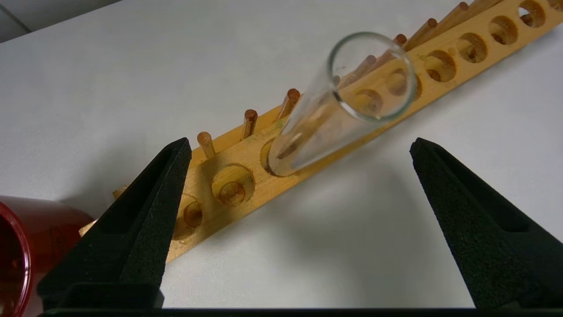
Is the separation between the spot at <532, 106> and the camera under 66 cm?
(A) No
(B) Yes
(B)
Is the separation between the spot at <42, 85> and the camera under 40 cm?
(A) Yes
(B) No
(A)
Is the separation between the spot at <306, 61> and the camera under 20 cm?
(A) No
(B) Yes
(A)
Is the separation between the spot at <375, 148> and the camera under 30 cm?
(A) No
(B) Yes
(B)
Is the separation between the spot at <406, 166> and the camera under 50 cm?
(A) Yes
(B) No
(A)
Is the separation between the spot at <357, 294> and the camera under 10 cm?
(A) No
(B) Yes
(A)
